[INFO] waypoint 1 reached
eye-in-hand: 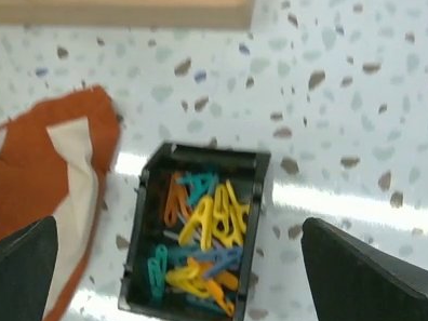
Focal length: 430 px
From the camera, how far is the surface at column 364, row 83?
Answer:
It's 47.9 cm away.
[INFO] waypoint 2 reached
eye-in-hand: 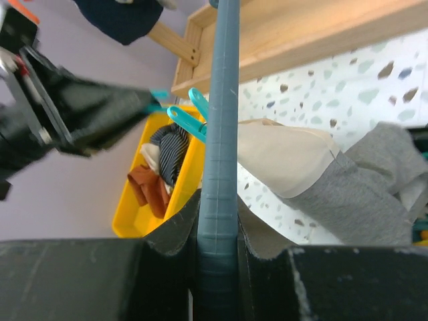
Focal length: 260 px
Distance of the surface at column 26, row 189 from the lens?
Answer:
Close to 59.2 cm.
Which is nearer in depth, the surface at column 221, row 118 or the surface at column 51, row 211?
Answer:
The surface at column 221, row 118 is closer.
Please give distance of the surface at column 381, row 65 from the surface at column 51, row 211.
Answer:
Close to 73.8 cm.
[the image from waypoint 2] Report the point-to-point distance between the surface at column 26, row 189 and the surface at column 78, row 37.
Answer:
Around 39.0 cm.
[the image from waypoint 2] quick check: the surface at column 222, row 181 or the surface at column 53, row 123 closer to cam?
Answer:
Looks like the surface at column 222, row 181.
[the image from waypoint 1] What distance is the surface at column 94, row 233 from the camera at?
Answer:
Depth: 49.8 cm.
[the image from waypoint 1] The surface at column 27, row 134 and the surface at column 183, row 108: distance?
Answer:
Best guess: 21.2 cm.
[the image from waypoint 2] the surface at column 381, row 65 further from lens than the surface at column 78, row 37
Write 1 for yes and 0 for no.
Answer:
0
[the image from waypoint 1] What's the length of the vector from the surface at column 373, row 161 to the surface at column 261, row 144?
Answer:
Straight line: 11.8 cm.
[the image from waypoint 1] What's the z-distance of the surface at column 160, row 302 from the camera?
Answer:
About 42.1 cm.
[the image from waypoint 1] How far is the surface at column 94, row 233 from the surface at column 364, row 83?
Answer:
Around 35.2 cm, point to point.
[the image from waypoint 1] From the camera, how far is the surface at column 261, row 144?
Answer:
Roughly 48.5 cm from the viewpoint.
